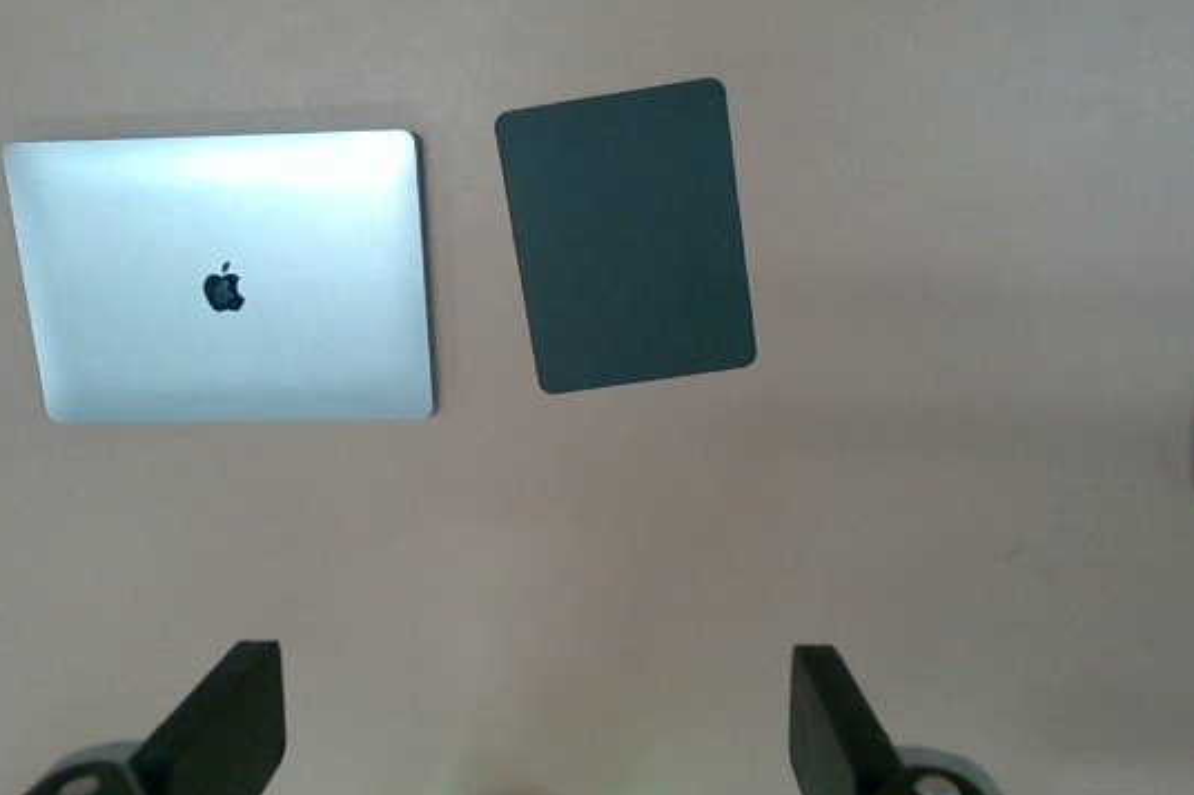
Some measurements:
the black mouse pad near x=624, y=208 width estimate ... 16 cm
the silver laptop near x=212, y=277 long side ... 30 cm
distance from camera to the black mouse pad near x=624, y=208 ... 62 cm
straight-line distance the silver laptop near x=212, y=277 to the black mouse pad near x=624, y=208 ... 31 cm
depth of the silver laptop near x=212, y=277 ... 63 cm
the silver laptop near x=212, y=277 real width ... 21 cm
